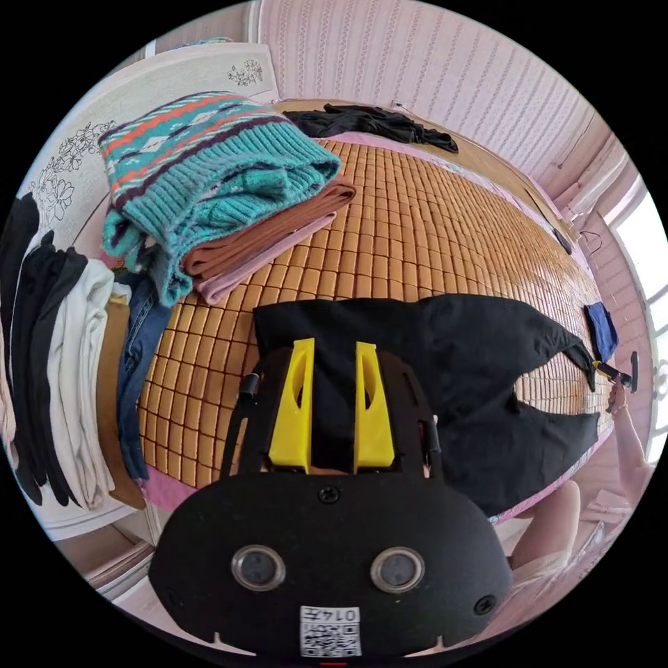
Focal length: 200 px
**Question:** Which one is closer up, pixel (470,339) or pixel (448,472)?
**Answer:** pixel (448,472)

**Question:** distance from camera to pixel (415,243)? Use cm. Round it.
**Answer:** 35

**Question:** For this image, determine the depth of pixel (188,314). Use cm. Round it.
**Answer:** 28

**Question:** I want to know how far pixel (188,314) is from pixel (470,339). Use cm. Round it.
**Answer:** 48

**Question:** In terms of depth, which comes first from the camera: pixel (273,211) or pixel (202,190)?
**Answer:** pixel (202,190)

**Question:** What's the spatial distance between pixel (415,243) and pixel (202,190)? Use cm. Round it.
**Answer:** 37

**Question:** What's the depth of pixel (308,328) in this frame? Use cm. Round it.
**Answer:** 27

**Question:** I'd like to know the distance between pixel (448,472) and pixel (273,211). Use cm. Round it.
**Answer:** 44

